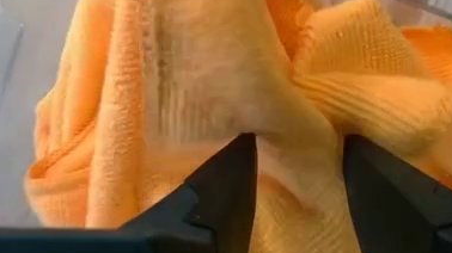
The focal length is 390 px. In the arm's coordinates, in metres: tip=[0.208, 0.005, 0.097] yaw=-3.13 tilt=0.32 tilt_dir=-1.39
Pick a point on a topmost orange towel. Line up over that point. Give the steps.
Topmost orange towel: at (196, 48)
Where the gripper would land: (305, 153)
Error right in the image ≈ -0.029 m
Error up in the image ≈ 0.029 m
Image right, in the arm's axes = (cos(yaw), sin(yaw)) = (cos(-3.13), sin(-3.13)) = (-1.000, -0.012)
Image up, in the arm's axes = (-sin(yaw), cos(yaw)) = (0.012, -1.000)
Move = error right * image right + error up * image up = -0.029 * (-1.000, -0.012) + 0.029 * (0.012, -1.000) = (0.029, -0.029) m
Goal = tip + move = (0.208, 0.005) + (0.029, -0.029) = (0.237, -0.024) m
Length of the move = sqrt(0.029^2 + (-0.029)^2) = 0.041 m
Lined up before moving (within 0.02 m)? 0.041 >= 0.02, so no
